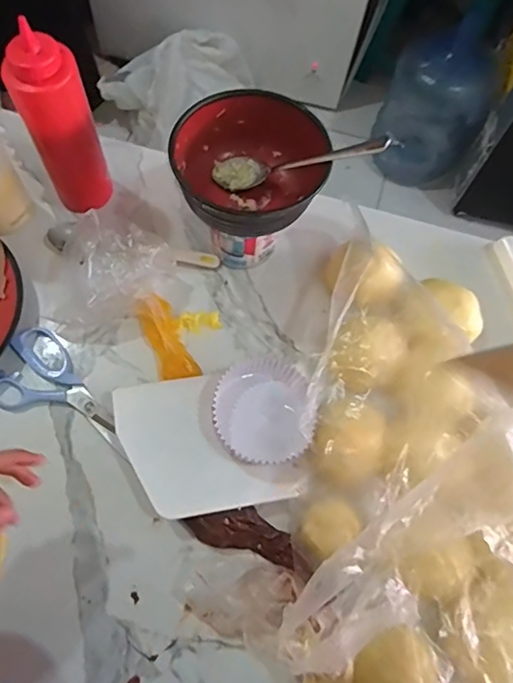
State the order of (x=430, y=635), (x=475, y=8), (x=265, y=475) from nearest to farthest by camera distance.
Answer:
(x=430, y=635) → (x=265, y=475) → (x=475, y=8)

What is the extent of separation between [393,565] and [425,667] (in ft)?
0.232

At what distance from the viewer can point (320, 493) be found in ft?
1.601

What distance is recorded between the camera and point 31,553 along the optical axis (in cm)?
48.1

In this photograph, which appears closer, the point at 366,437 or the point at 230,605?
the point at 230,605

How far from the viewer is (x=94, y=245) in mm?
499

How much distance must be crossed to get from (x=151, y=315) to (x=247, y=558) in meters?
0.250

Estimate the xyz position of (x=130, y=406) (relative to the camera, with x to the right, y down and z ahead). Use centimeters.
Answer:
(-12.1, 6.2, 51.1)

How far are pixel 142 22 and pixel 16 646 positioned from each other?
5.700 feet

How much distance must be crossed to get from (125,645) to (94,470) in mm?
149

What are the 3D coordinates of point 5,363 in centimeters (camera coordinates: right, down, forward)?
(-26.0, 2.2, 54.1)

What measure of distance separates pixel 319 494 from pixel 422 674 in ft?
0.477

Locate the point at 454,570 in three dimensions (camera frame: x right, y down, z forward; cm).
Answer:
(15.6, 18.1, 45.1)

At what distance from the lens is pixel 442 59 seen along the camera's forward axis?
1.373 meters

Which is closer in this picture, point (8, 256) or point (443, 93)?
point (8, 256)

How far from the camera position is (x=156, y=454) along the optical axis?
50.2cm

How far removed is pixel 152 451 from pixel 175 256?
206mm

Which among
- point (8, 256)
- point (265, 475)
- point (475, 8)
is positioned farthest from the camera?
point (475, 8)

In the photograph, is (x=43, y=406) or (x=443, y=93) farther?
(x=443, y=93)

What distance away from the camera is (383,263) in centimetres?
55.2

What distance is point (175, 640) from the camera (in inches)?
18.40

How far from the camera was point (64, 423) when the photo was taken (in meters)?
0.522

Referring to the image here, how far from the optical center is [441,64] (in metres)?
1.378
